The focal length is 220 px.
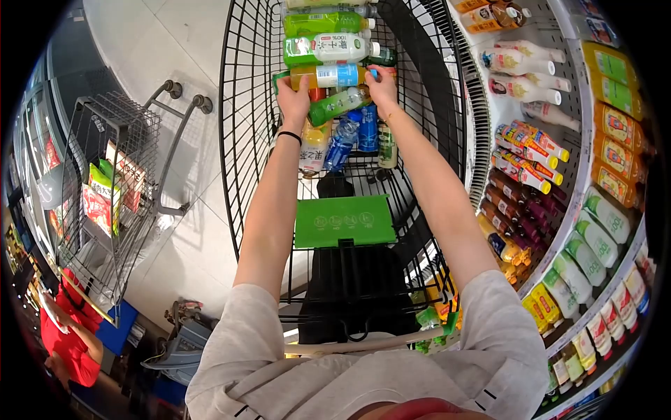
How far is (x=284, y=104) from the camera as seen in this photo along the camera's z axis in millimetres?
427

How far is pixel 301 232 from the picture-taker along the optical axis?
545 millimetres

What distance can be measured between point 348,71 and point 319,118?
5.58 inches

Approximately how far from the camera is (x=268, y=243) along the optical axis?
316mm

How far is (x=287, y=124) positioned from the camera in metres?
0.405

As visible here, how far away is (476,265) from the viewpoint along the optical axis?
0.243 metres

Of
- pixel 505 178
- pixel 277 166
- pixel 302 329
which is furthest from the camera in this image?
pixel 505 178

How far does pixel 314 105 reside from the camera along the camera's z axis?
0.494m

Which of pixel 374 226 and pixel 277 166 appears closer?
pixel 277 166

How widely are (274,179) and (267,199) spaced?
0.041 meters

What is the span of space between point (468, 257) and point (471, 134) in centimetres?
60.0

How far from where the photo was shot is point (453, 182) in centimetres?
29.4

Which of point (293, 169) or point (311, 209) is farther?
point (311, 209)

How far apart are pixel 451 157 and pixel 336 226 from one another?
20.27 inches

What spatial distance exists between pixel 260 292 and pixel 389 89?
464mm

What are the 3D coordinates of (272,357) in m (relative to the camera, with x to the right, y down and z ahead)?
(-0.079, 0.190, 0.219)

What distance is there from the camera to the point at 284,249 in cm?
34.4

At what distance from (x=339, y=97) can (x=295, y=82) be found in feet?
0.387

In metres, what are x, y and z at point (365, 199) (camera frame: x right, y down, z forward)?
(0.090, -0.028, 0.620)

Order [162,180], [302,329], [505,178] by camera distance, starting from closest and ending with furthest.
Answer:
[302,329]
[505,178]
[162,180]

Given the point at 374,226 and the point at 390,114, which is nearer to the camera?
the point at 390,114

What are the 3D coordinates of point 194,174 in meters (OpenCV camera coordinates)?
(-0.859, -0.216, 1.109)

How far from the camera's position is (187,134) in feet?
3.222
